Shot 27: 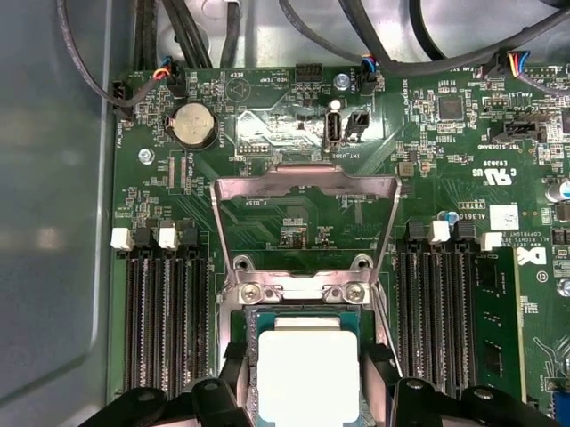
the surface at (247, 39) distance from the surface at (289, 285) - 0.132 meters.
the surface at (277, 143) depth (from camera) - 0.169 meters.
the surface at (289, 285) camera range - 0.156 meters.
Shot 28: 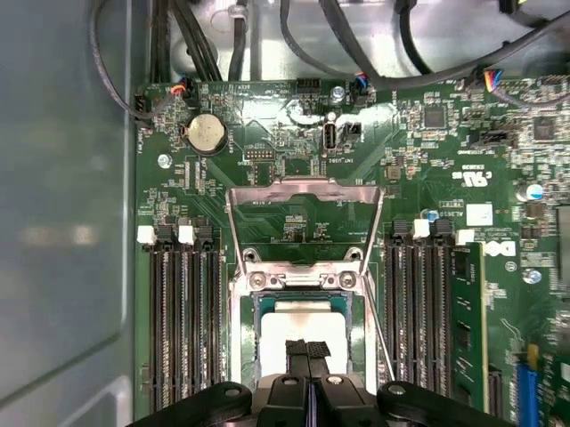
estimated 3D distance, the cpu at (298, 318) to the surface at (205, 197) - 0.081 meters.
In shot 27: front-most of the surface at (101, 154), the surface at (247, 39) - The surface at (101, 154).
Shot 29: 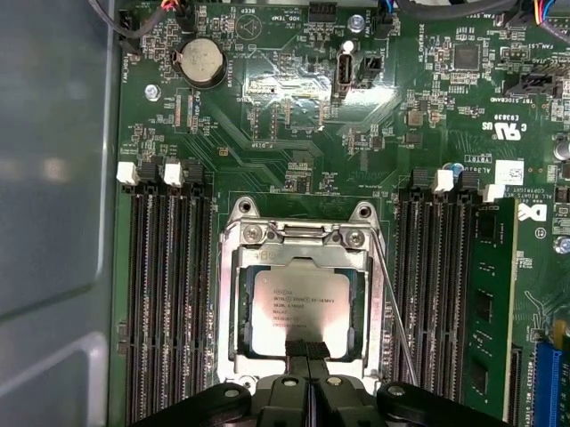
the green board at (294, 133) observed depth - 0.165 meters.
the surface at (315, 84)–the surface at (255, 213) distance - 0.066 meters.
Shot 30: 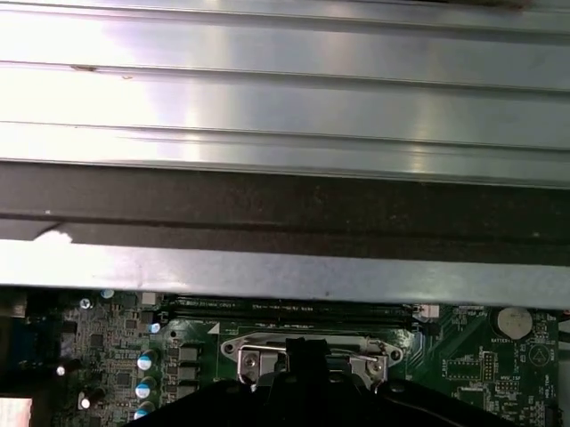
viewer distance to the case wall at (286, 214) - 0.052 meters.
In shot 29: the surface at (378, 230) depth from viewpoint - 0.163 meters.
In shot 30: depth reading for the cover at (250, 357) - 0.193 meters.
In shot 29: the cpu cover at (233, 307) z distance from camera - 0.164 meters.
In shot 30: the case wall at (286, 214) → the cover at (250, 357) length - 0.162 meters.
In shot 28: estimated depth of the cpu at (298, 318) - 0.178 meters.
